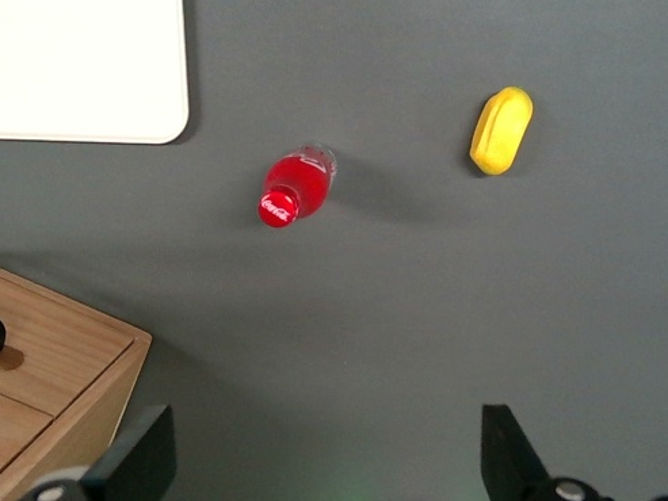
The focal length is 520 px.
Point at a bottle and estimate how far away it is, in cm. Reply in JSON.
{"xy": [298, 180], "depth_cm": 39.5}
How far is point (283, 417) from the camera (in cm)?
61.6
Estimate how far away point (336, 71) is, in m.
0.506
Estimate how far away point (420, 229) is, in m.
0.548
